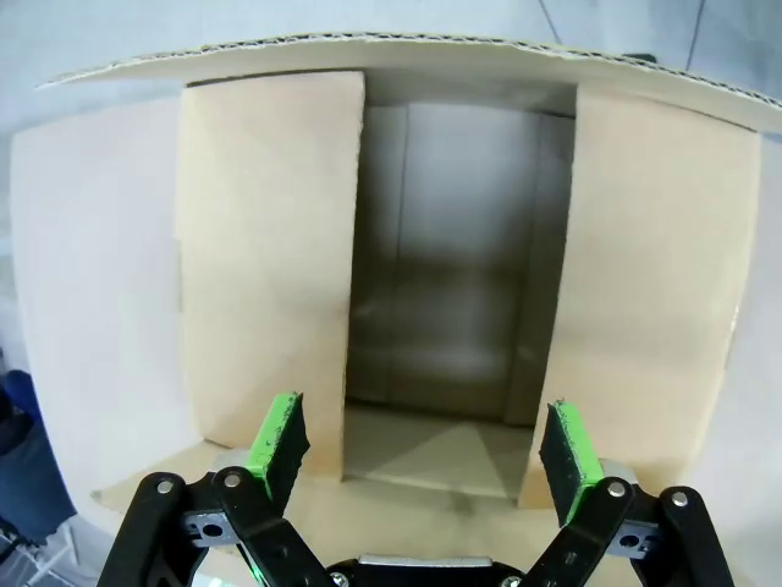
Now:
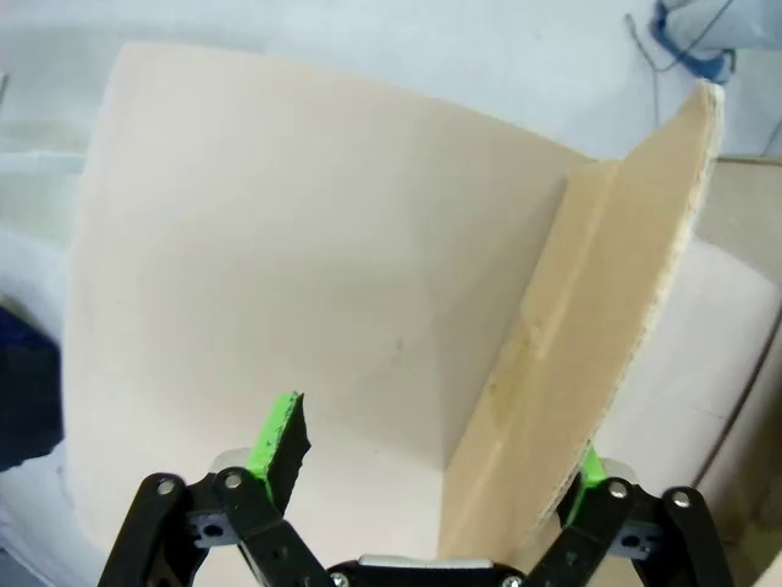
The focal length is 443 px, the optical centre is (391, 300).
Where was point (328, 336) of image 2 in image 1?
[143, 287]
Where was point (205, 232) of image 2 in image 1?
[71, 241]
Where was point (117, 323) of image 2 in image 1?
[46, 323]
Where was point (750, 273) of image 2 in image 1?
[462, 111]
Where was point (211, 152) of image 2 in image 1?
[63, 188]
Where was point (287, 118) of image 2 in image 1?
[92, 149]
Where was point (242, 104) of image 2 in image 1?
[71, 151]
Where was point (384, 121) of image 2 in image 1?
[136, 127]
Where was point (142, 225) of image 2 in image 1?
[43, 250]
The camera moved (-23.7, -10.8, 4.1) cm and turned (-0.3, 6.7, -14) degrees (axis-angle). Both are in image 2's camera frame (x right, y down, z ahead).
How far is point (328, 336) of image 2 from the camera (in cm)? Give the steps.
In image 1: (143, 287)
Lens distortion: too large to triangulate
Estimated depth ≈ 32.8 cm
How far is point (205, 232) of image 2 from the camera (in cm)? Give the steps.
In image 1: (71, 241)
Lens distortion: too large to triangulate
Estimated depth ≈ 32.4 cm
